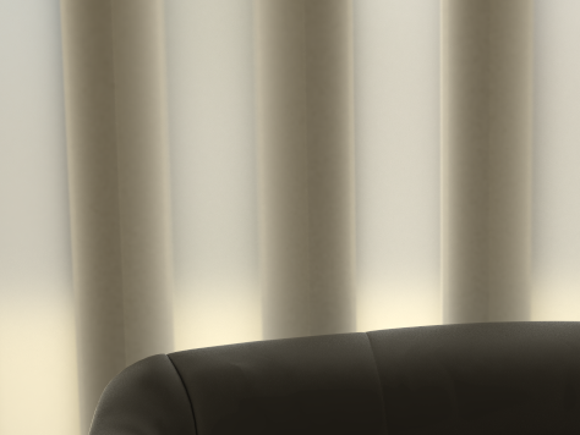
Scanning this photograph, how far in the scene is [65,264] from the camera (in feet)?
10.4

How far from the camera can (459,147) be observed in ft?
10.6

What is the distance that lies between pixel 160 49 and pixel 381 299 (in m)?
0.98

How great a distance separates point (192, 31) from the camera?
3152 mm

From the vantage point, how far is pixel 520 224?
3.27m

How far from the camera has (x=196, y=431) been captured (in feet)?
9.45

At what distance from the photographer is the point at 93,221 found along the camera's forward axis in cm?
318

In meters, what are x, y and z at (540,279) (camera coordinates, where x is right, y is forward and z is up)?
(0.77, 3.29, -0.19)

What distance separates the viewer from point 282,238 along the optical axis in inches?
127

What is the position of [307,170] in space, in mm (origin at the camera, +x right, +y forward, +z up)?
(53, 3212, 138)

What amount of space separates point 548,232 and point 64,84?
59.0 inches

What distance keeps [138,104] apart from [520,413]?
54.5 inches

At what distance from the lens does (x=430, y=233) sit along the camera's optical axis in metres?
3.26

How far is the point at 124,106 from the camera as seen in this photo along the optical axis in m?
3.16

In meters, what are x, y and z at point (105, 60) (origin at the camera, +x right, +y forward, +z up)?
(-0.52, 3.14, 0.45)

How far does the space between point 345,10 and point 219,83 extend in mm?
424

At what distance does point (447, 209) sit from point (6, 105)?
4.31 feet

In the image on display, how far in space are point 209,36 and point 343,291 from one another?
2.77 ft
